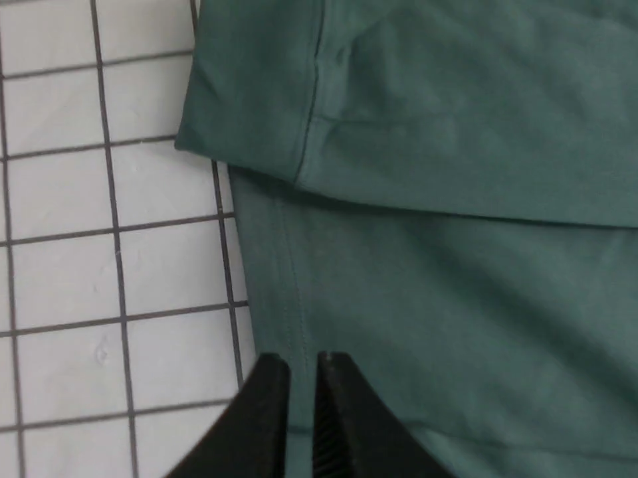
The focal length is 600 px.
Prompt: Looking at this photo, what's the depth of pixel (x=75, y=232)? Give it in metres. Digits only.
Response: 0.268

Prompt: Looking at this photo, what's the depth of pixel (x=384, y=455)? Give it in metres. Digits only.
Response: 0.076

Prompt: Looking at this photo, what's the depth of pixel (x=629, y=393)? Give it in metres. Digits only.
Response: 0.249

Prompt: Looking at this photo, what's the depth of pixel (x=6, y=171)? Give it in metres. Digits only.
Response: 0.273

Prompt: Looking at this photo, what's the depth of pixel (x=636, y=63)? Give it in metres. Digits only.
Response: 0.270

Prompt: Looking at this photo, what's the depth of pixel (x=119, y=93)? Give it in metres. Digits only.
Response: 0.281

